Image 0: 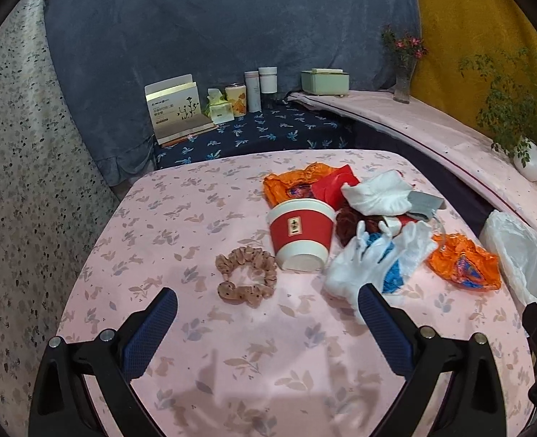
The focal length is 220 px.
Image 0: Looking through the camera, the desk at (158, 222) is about 34.5 cm away.
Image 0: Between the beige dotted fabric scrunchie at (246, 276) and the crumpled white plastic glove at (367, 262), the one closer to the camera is the crumpled white plastic glove.
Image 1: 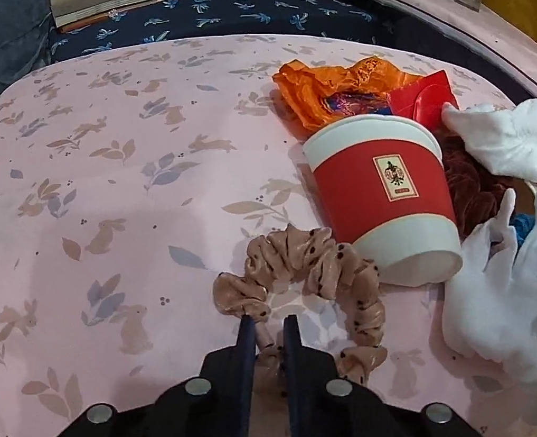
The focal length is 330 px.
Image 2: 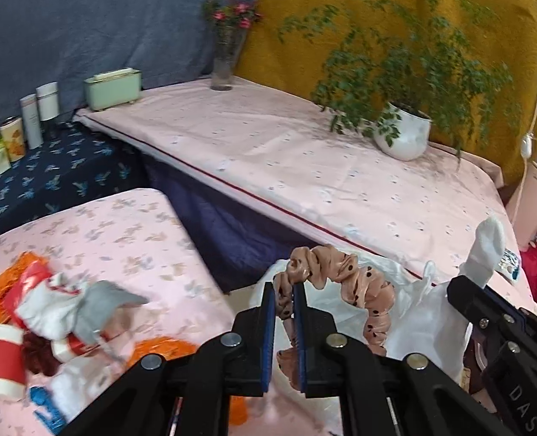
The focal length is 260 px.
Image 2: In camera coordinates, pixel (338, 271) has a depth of 12.5 cm.
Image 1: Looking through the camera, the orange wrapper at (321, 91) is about 22.9 cm away.
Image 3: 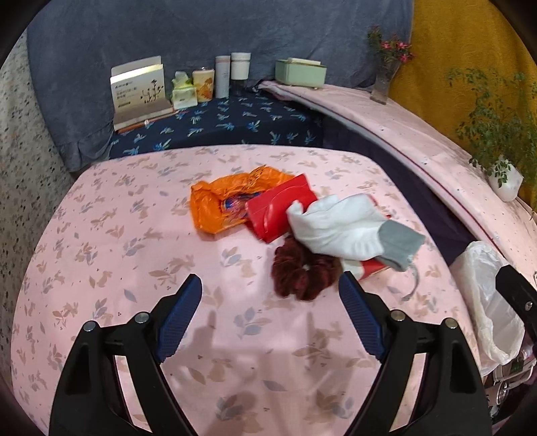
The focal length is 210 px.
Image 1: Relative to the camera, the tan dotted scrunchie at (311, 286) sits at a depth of 13.6 cm.
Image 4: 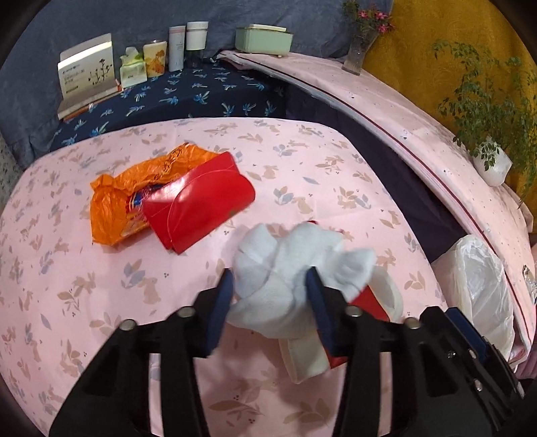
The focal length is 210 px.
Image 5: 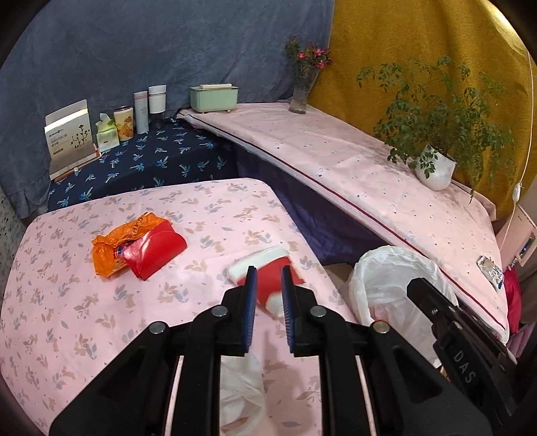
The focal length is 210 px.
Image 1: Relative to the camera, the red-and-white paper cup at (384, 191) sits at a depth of 13.9 cm.
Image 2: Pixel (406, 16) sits 44.2 cm from the camera.
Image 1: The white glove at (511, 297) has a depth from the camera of 11.7 cm.
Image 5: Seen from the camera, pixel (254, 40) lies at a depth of 75.2 cm.
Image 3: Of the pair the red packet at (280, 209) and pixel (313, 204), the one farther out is the red packet at (280, 209).
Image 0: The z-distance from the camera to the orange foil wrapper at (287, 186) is 35.8 cm.
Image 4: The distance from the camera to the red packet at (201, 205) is 15.9 cm.
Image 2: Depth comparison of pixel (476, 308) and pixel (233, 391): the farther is pixel (476, 308).
